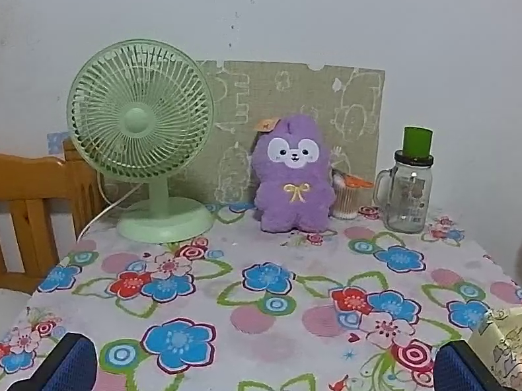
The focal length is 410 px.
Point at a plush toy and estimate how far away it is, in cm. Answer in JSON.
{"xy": [293, 174], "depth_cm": 68.0}
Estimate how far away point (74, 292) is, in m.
0.498
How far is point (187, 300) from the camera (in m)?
0.497
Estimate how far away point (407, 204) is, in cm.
68.6
